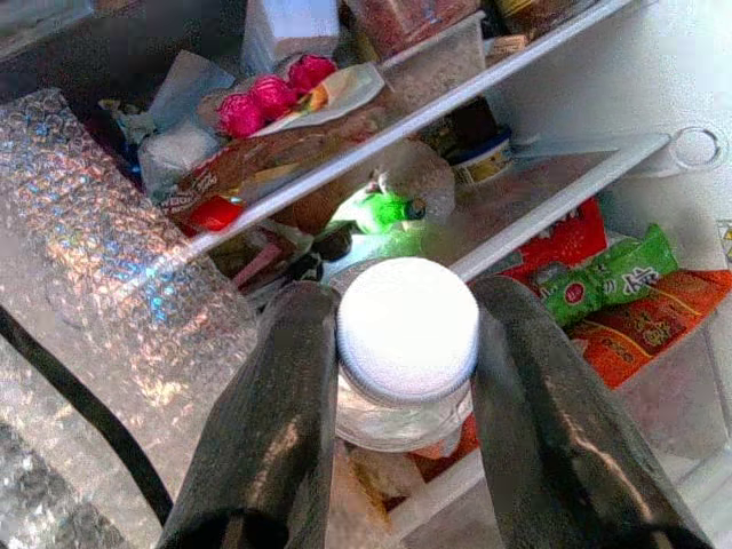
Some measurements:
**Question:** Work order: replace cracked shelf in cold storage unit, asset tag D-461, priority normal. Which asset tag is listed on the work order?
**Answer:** The asset tag listed is D-461.

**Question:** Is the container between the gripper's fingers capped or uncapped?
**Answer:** It is capped, with a white lid on top.

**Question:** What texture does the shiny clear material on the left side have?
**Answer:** It has a bumpy, bubbly texture like bubble wrap.

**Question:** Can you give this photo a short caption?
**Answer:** A gripper with dark fingers holds a white-capped container in front of cluttered shelves.

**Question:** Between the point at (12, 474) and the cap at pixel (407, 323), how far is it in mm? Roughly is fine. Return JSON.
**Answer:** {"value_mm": 246}

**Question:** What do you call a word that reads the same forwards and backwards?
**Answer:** A palindrome

